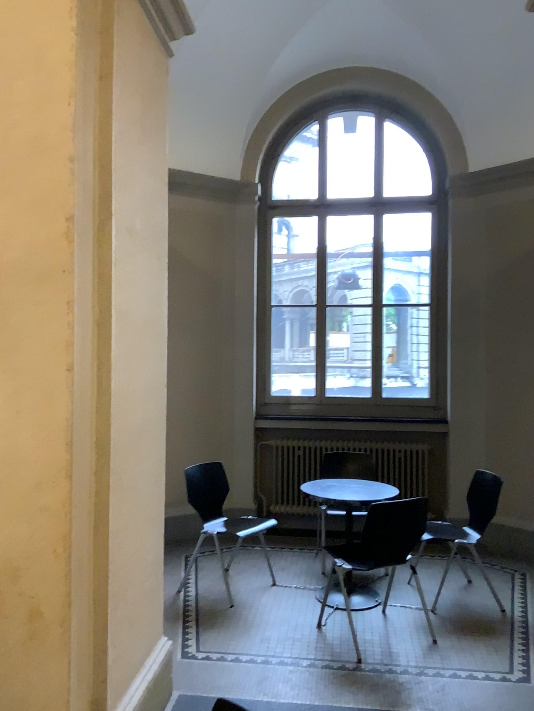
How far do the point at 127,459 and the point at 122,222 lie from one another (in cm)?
91

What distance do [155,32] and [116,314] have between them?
131 centimetres

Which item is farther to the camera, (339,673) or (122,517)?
(339,673)

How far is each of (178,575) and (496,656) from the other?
2.04 m

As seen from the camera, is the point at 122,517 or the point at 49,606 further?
the point at 122,517

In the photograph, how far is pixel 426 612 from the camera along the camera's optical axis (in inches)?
144

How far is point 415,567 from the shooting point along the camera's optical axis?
4.39m

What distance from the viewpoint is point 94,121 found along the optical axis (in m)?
2.09

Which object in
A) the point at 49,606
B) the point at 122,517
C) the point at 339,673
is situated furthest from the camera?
the point at 339,673

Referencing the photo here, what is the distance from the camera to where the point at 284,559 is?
4.62 m

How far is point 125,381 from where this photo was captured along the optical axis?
7.49 feet

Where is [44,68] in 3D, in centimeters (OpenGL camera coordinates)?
(-72, 93, -193)

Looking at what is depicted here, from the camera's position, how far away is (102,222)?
6.96 ft

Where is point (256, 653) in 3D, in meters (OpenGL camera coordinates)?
(-0.06, -1.59, -3.16)

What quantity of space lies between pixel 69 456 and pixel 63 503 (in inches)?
6.0

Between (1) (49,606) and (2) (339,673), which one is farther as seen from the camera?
(2) (339,673)

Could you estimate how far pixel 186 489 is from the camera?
171 inches

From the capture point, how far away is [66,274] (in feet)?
6.30

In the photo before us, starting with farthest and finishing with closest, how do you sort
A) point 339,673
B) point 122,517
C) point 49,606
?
point 339,673
point 122,517
point 49,606

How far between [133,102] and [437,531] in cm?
310

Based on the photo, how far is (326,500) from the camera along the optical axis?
3.81 m

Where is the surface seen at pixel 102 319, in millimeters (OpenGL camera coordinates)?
(-584, 128, -2114)

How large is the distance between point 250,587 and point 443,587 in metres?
1.31
